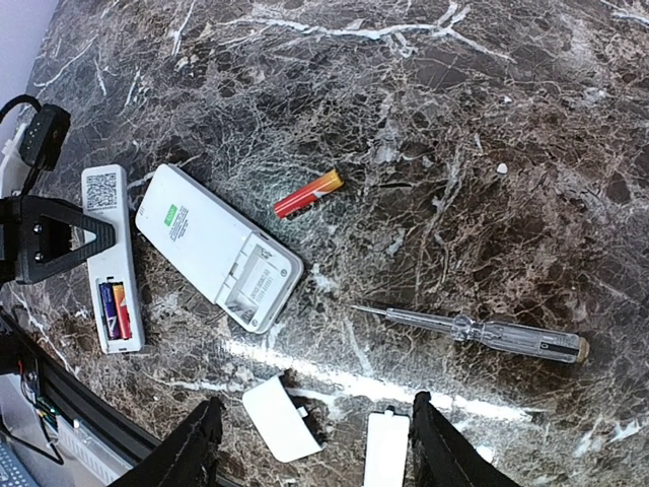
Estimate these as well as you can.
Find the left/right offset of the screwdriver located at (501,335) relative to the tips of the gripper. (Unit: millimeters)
right: 91 millimetres
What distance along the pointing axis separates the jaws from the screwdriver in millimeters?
54 millimetres
